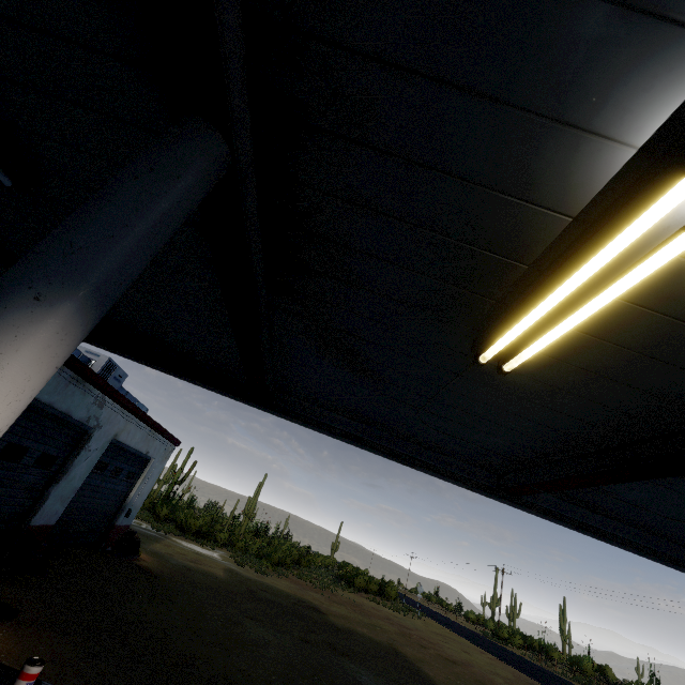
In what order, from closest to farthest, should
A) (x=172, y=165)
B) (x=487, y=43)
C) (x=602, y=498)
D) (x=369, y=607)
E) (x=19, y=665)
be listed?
(x=487, y=43)
(x=172, y=165)
(x=602, y=498)
(x=19, y=665)
(x=369, y=607)

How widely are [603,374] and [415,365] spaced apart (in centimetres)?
136

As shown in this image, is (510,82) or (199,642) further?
(199,642)

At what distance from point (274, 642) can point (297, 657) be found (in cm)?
88

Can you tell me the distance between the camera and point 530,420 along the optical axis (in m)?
3.25

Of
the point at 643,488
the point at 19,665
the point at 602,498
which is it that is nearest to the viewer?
the point at 643,488

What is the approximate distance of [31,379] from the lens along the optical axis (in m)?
1.02

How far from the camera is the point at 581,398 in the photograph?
269cm

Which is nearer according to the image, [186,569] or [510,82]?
[510,82]

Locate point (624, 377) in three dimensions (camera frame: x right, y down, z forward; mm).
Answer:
(1917, 236, 2328)

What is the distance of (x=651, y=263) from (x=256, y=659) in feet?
35.5

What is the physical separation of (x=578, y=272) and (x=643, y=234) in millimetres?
255

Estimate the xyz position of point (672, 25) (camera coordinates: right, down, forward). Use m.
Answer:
(0.97, -0.93, 1.01)

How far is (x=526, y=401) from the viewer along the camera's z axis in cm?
300

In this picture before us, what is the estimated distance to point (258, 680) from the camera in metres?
7.16

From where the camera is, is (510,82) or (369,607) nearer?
(510,82)

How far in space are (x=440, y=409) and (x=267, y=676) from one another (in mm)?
8005

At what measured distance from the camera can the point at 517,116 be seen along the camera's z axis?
131 cm

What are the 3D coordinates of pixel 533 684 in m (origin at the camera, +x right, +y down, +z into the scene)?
(10.83, 19.39, 19.42)

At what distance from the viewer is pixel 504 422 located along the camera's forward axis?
3.46 meters

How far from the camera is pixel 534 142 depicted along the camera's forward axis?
137 cm

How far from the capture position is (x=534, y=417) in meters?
3.19

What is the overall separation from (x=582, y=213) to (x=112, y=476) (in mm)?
13727
